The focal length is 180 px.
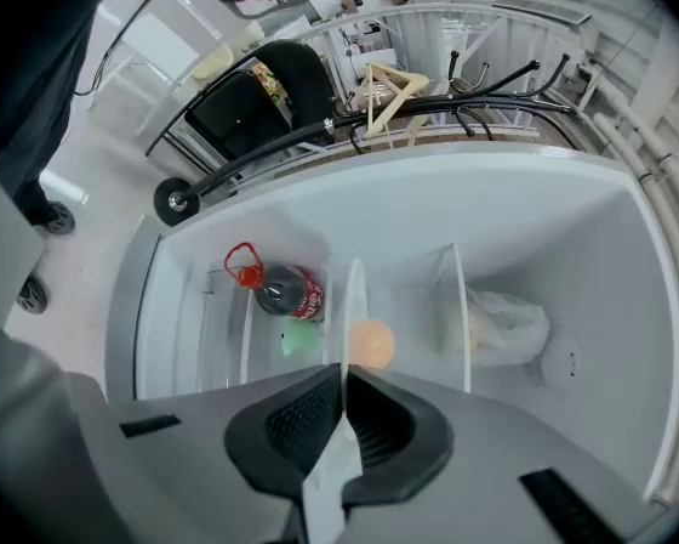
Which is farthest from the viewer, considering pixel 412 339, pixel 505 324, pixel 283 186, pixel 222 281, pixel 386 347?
pixel 412 339

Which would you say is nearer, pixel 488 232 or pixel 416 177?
pixel 416 177

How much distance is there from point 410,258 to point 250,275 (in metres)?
0.27

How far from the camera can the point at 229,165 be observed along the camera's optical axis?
655mm

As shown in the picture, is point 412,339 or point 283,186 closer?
point 283,186

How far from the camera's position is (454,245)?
251mm

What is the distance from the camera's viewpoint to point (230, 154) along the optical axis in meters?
0.85

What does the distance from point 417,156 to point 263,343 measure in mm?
418

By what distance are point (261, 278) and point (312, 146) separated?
0.93 meters

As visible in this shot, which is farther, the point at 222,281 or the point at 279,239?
the point at 222,281

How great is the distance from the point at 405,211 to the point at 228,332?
14.67 inches

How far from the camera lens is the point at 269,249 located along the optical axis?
0.31 meters

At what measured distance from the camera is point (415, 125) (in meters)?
0.45

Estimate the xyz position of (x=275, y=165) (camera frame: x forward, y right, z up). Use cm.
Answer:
(113.2, -43.9, 72.2)

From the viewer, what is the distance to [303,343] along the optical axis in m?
0.42

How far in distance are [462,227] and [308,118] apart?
2.917ft

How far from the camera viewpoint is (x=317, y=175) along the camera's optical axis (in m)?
0.18

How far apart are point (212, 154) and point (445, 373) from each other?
1.47m

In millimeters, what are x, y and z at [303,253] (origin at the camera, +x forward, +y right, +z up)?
(315, -62, 33)

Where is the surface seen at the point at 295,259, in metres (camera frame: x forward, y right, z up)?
(0.341, -0.083, 0.024)

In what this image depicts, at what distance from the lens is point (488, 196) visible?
15.0 centimetres

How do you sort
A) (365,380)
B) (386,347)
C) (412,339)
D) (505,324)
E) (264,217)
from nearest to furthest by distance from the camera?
(365,380) < (386,347) < (264,217) < (505,324) < (412,339)

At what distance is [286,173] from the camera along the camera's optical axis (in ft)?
3.55
